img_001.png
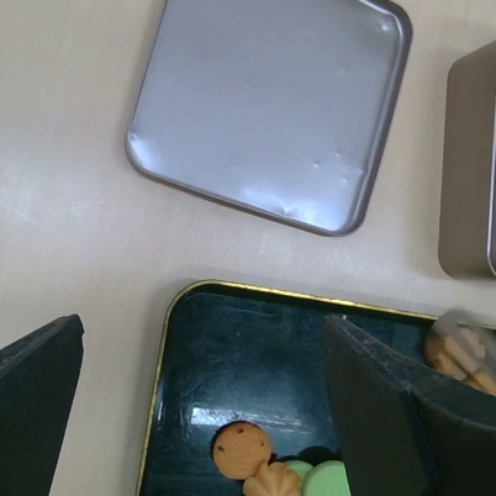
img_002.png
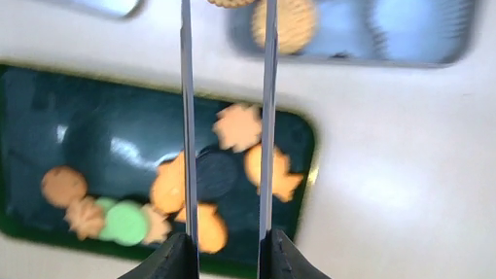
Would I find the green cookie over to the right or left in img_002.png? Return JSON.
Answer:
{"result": "left"}
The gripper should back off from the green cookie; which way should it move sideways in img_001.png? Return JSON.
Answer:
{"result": "left"}
